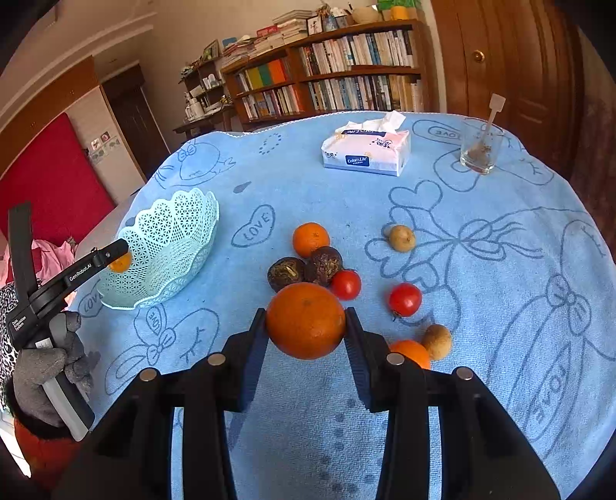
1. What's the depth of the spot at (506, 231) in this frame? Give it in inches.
approximately 8.1 in
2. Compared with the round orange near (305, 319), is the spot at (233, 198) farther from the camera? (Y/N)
Y
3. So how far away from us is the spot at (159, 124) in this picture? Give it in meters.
approximately 4.060 m
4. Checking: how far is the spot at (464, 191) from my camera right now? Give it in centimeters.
approximately 26.1 cm
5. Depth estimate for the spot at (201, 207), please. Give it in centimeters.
approximately 33.1 cm
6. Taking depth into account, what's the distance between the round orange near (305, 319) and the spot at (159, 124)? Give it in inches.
approximately 235.3 in
